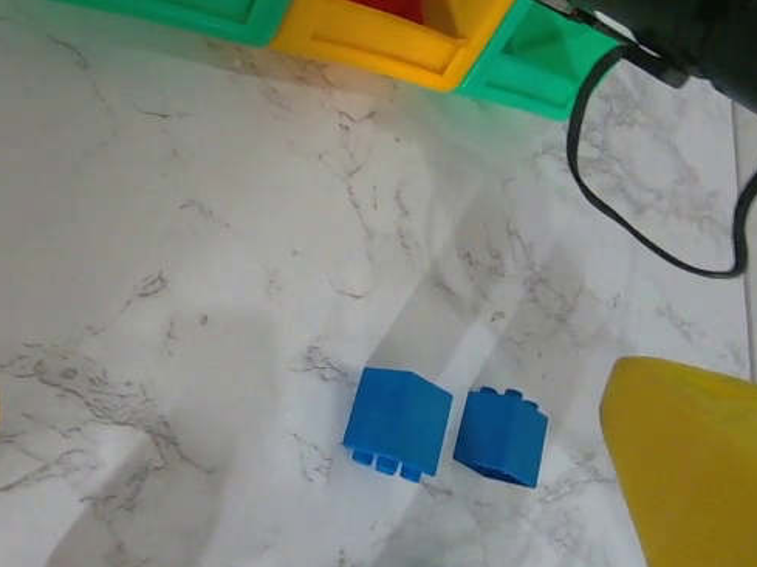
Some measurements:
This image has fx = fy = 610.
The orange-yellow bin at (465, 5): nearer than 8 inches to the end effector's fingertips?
no
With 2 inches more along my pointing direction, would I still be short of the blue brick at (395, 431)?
yes
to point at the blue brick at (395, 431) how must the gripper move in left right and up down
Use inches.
right by 1.7, down by 5.8
